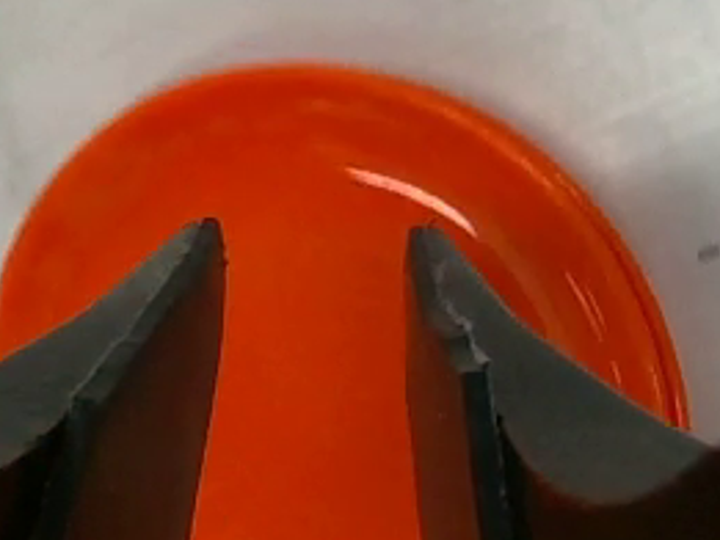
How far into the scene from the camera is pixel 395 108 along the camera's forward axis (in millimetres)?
216

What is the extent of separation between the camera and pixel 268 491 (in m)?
0.252

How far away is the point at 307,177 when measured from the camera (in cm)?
23.4

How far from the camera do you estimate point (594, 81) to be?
0.219 m

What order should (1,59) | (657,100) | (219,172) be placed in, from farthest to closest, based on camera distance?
(1,59) → (219,172) → (657,100)

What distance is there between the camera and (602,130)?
22.0 centimetres

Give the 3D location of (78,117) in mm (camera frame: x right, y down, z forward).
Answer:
(-70, -38, 264)

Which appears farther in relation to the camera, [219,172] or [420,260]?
[219,172]

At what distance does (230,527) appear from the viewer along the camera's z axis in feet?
0.842

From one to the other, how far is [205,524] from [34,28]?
128 mm

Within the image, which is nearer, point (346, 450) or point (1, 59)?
point (346, 450)

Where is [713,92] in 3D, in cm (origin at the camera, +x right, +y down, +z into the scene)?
(7.0, -3.5, 21.1)

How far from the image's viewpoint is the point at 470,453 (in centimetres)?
8.0

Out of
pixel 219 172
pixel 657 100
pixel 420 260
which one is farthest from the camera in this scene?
pixel 219 172

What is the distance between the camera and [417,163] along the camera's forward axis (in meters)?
0.222

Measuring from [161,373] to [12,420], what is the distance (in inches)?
1.02

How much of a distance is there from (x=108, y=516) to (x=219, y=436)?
0.168 m

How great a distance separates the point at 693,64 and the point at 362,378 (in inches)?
3.79

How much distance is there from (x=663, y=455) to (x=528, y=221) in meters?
0.143

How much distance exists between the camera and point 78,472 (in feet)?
0.255

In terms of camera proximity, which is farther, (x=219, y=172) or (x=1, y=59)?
(x=1, y=59)

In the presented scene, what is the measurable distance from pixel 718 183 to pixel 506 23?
54mm

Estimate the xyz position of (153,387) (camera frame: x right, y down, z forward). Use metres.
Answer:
(-0.020, 0.011, 0.105)
